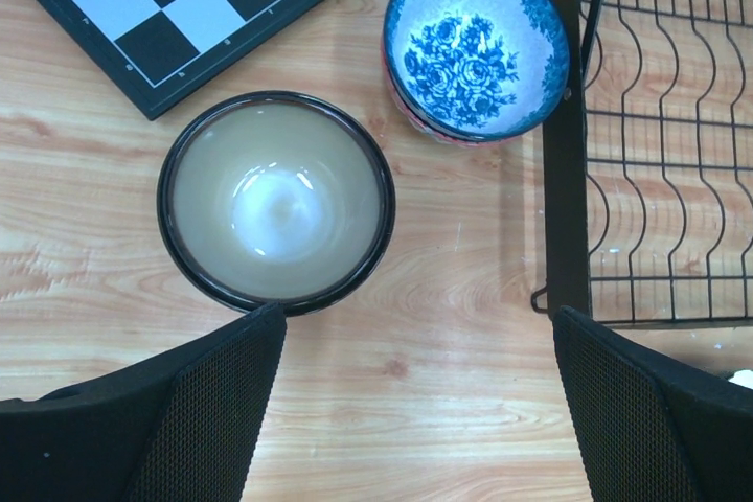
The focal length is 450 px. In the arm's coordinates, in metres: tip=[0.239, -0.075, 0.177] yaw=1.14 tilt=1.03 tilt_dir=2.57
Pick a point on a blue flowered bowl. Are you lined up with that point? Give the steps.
Blue flowered bowl: pixel (477, 51)
Going straight down, the gripper lands at: (362, 314)
Error right in the image ≈ 0.071 m
Error up in the image ≈ 0.186 m
Image right, in the arm's axes = (cos(yaw), sin(yaw)) = (cos(1.14), sin(1.14)) = (0.418, 0.909)
Image up, in the arm's axes = (-sin(yaw), cos(yaw)) = (-0.909, 0.418)
Move = error right * image right + error up * image up = 0.071 * (0.418, 0.909) + 0.186 * (-0.909, 0.418) = (-0.139, 0.142) m
New position = tip + move = (0.239, -0.075) + (-0.139, 0.142) = (0.100, 0.067) m
Length of the move = sqrt((-0.139)^2 + 0.142^2) = 0.199 m
Lined up (within 0.02 m)? 0.199 >= 0.02, so no
